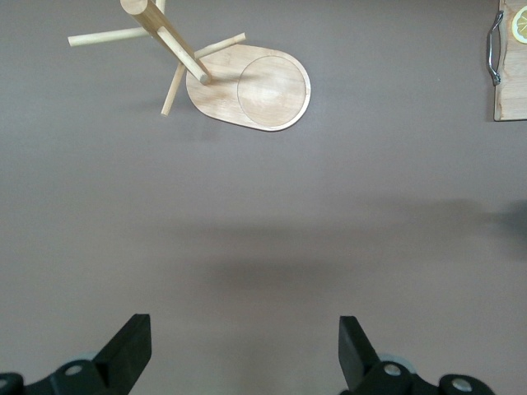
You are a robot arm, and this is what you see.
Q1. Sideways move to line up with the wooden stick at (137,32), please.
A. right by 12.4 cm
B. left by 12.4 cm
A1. B

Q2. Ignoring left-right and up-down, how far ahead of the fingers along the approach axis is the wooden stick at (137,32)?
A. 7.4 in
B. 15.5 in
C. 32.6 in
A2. A

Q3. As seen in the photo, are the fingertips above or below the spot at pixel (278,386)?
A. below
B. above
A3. B

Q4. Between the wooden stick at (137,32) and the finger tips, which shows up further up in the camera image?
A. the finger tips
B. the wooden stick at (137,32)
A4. B

